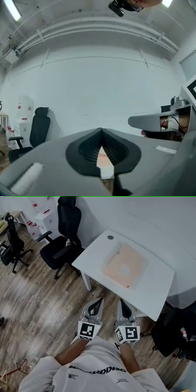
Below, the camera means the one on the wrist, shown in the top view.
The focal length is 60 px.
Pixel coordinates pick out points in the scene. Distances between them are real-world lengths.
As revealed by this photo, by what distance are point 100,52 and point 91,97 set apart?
98.6 cm

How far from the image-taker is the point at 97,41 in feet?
4.128

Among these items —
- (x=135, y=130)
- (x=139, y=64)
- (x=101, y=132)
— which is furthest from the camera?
(x=139, y=64)

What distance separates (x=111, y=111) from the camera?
0.845m

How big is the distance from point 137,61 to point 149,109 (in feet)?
3.355

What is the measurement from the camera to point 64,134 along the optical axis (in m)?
0.773

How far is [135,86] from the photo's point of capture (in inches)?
36.64

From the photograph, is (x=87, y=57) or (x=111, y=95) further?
(x=87, y=57)

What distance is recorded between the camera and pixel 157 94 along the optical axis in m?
0.884

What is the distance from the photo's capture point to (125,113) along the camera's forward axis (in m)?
0.830

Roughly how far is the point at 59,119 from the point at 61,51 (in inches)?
60.49

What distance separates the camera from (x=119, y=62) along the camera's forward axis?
1.073 m

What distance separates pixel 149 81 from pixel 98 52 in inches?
47.49

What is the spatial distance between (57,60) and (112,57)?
1208 millimetres

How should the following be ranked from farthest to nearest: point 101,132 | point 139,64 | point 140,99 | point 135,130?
point 139,64, point 140,99, point 135,130, point 101,132

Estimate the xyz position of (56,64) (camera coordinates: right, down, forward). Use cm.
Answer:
(-89.9, -72.1, 111.4)

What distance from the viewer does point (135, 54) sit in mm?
1135

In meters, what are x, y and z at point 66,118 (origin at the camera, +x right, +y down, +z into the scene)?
(-0.471, 0.305, 0.835)

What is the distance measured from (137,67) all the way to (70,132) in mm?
1662

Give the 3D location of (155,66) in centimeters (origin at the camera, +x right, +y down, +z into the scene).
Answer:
(139.7, -80.1, 106.5)

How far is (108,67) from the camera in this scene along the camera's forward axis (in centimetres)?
103.9

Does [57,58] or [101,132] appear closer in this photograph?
[101,132]
